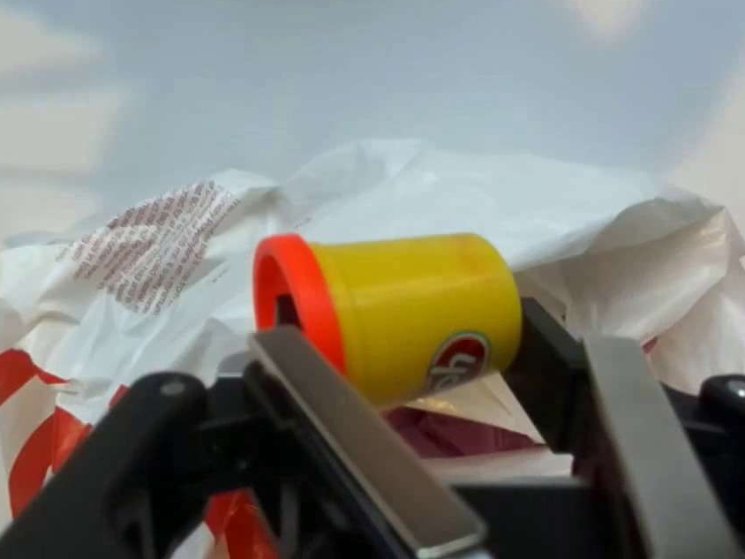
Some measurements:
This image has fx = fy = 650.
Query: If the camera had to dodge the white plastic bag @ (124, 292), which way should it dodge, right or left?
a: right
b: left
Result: a
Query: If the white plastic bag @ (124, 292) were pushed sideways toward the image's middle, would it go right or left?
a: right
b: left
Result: a
